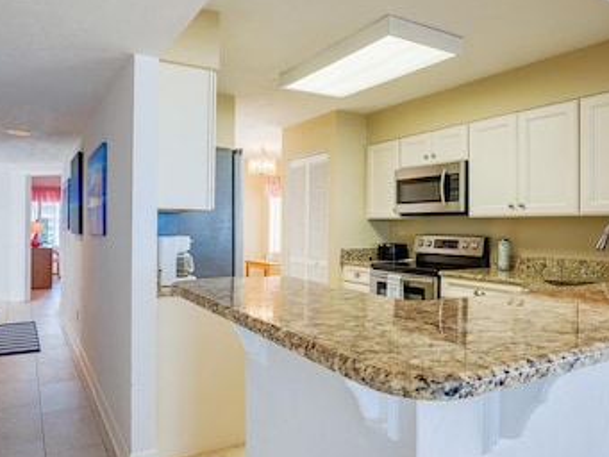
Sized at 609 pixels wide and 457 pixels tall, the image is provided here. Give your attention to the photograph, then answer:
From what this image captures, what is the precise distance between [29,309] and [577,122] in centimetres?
715

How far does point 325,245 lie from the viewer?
491cm

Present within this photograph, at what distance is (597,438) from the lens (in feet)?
4.36

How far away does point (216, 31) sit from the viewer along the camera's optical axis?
261 cm

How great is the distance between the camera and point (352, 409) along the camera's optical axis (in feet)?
3.70

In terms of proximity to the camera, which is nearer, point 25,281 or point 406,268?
point 406,268

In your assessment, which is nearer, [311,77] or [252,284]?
[252,284]

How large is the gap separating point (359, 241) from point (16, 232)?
5943 millimetres

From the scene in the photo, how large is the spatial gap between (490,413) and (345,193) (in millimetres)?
3862

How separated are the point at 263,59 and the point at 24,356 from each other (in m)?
3.62

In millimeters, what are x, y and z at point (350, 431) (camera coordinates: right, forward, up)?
(103, 1129, -467)

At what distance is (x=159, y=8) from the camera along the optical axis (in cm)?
184

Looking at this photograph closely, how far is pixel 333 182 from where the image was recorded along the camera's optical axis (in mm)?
4829

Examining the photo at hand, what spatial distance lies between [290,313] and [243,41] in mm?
2350

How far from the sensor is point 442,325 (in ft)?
3.41

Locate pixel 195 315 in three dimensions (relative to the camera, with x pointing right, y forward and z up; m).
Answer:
(-0.61, 2.64, -0.48)

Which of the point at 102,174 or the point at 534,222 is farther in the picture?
the point at 534,222

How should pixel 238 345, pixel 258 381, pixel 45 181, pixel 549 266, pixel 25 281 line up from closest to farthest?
pixel 258 381 → pixel 238 345 → pixel 549 266 → pixel 25 281 → pixel 45 181

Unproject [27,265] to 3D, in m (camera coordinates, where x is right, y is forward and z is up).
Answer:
(-4.57, 7.69, -0.60)

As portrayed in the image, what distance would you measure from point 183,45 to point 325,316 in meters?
1.97

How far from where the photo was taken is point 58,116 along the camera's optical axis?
3721 mm

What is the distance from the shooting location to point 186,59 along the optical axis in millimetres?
2557

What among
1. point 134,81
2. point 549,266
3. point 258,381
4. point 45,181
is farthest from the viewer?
point 45,181
